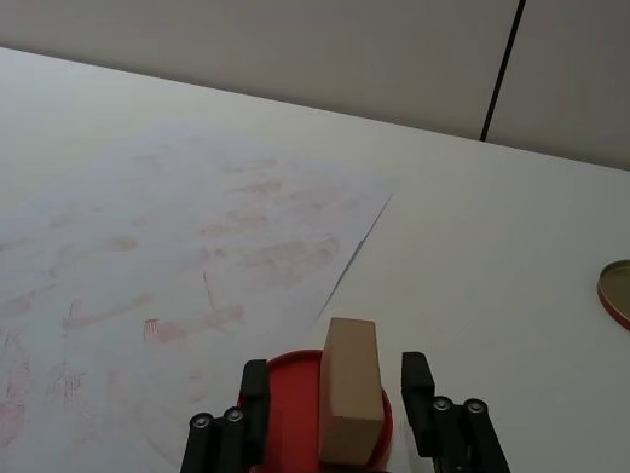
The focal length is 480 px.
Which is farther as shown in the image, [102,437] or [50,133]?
[50,133]

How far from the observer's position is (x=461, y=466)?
131 mm

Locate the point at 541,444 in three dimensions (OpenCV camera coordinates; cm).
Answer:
(10.0, 9.2, 20.4)

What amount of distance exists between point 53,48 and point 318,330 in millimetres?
438

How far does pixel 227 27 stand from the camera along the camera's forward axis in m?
0.423

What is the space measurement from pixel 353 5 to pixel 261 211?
0.188m

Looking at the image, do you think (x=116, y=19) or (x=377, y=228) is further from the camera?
(x=116, y=19)

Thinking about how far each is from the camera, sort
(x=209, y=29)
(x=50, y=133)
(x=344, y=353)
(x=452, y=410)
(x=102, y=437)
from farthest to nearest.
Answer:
(x=209, y=29), (x=50, y=133), (x=102, y=437), (x=344, y=353), (x=452, y=410)

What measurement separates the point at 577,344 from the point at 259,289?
174 millimetres

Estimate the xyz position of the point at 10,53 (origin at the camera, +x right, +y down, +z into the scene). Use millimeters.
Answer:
(-311, -186, 492)

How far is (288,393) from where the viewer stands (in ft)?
0.683

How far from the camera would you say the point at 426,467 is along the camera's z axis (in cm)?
19.3

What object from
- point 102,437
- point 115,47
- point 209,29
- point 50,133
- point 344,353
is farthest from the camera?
point 115,47

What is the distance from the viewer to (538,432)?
0.208 m

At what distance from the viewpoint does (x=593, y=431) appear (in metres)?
0.210

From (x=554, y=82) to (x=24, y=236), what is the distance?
38.7 centimetres

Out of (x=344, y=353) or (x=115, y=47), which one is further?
(x=115, y=47)

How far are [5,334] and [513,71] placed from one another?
380 mm

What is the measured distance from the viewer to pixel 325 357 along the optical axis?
18.2 cm

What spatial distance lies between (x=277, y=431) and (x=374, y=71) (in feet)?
1.031

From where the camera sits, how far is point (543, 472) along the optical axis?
19.4cm

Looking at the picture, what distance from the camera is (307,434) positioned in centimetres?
18.9

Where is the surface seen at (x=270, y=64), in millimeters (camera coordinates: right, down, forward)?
(-40, -154, 432)
